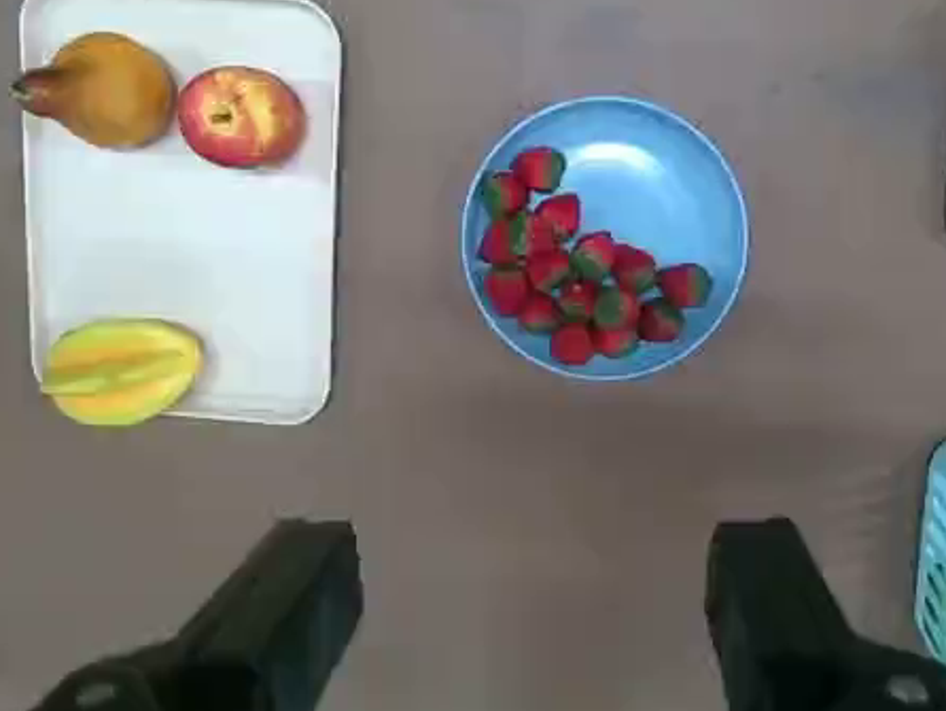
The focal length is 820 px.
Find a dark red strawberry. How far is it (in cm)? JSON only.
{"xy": [539, 166], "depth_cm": 55.4}
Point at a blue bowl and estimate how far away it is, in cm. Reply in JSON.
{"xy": [654, 185], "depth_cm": 58.3}
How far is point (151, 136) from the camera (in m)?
0.56
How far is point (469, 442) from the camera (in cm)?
62.2
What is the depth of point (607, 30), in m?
0.57
